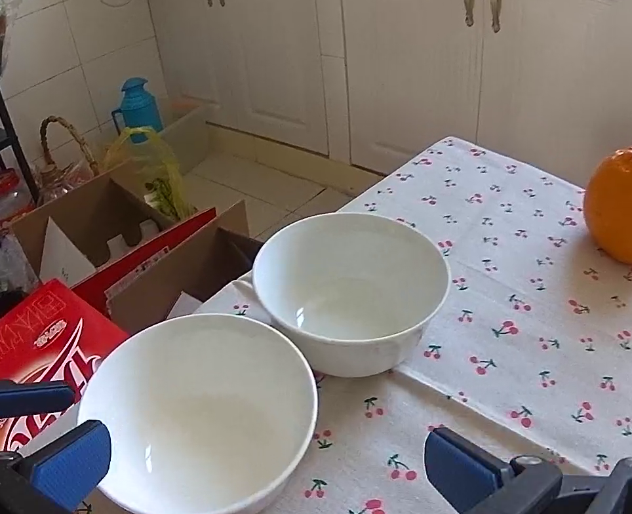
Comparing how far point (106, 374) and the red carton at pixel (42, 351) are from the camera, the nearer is point (106, 374).
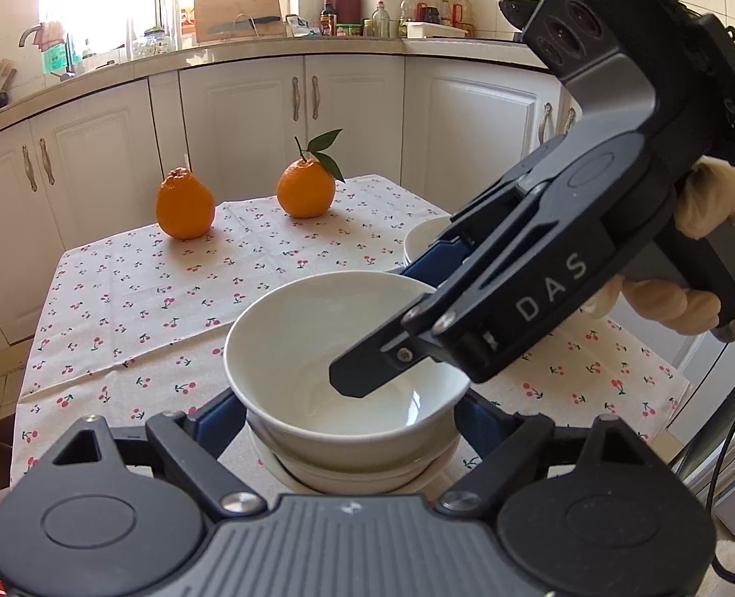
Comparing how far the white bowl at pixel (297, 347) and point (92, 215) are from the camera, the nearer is the white bowl at pixel (297, 347).
